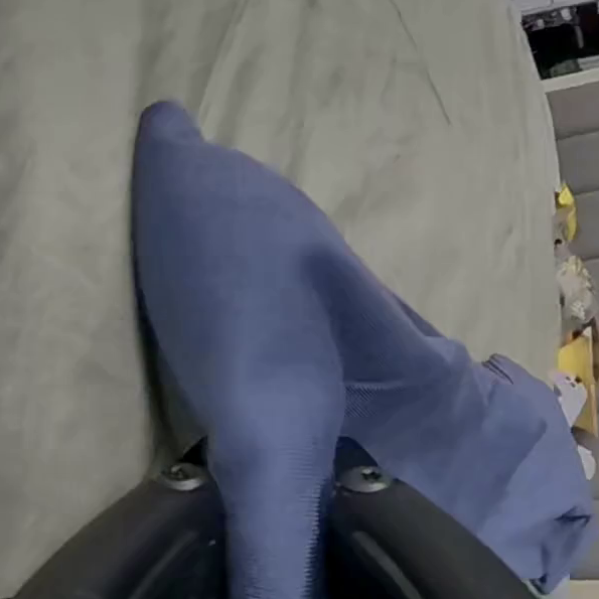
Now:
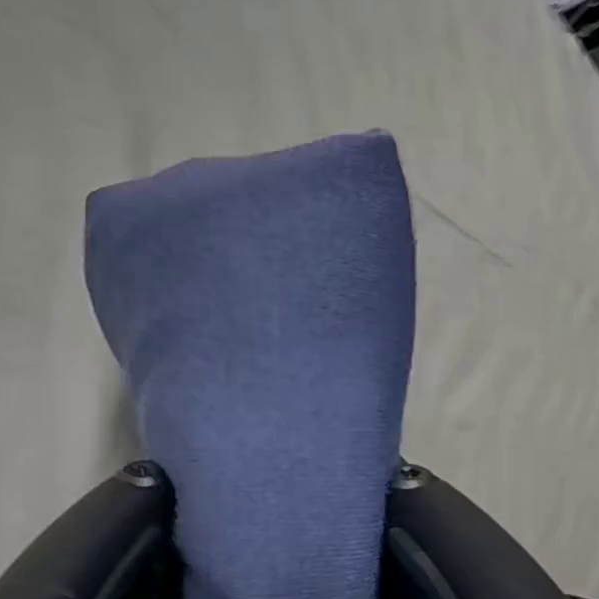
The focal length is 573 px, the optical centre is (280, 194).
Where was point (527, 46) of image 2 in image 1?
out of view
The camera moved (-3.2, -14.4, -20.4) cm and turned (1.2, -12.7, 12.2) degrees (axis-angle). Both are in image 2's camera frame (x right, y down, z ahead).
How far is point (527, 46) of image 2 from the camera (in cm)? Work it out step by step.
Match in image 1: out of view, so can't triangulate
Estimated depth: about 86.5 cm
